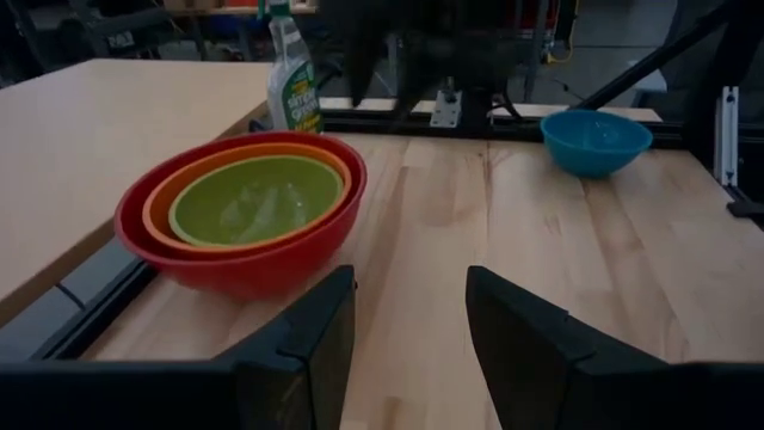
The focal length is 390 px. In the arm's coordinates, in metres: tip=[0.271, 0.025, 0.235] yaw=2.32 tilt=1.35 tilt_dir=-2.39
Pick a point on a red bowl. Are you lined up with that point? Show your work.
Red bowl: at (240, 257)
Where the gripper would land, going straight down: below the image
Gap right in the image ~ -0.142 m
Gap up in the image ~ 0.185 m
Image right, in the arm's axes = (cos(yaw), sin(yaw)) = (cos(2.32), sin(2.32)) = (-0.681, 0.732)
Image up, in the arm's axes = (-sin(yaw), cos(yaw)) = (-0.732, -0.681)
Move = gap right * image right + gap up * image up = -0.142 * (-0.681, 0.732) + 0.185 * (-0.732, -0.681) = (-0.039, -0.230) m
Goal = tip + move = (0.271, 0.025) + (-0.039, -0.230) = (0.232, -0.205) m
Length of the move = sqrt((-0.039)**2 + (-0.230)**2) = 0.233 m
Lined up (within 0.02 m)? 0.233 >= 0.02, so no
